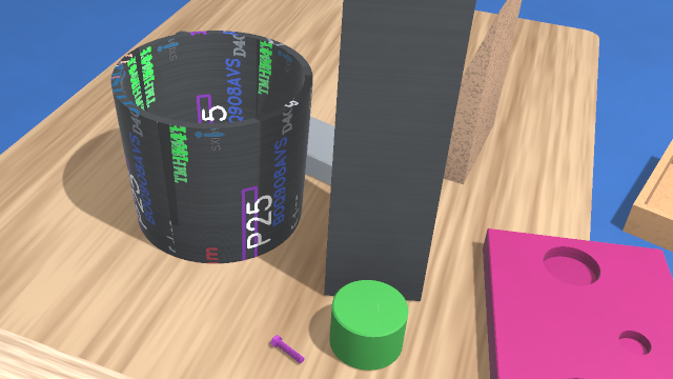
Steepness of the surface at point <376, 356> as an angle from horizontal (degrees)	90 degrees
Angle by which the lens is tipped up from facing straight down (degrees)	52 degrees
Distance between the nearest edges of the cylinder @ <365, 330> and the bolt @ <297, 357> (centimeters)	1.3 centimetres
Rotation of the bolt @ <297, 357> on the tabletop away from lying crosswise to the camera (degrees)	41 degrees
